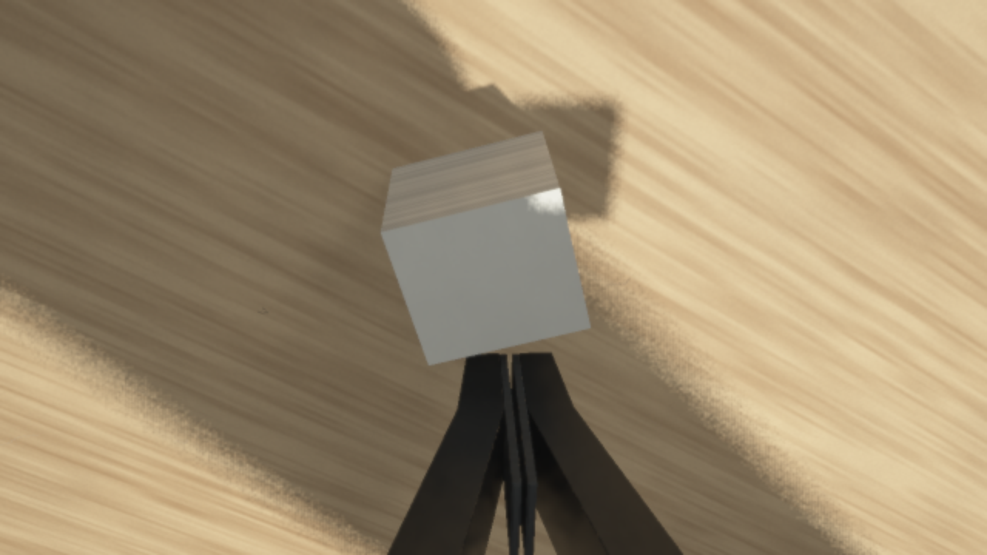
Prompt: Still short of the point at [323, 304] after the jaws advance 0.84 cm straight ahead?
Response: Yes.

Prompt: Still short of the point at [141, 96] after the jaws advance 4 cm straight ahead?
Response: No.

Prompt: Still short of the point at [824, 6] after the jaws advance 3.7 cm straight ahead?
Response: No.

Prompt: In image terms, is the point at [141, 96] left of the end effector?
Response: Yes.

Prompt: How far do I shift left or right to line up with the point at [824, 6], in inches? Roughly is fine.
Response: Right 2 in.

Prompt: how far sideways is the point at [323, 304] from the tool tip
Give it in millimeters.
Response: Left 40 mm.

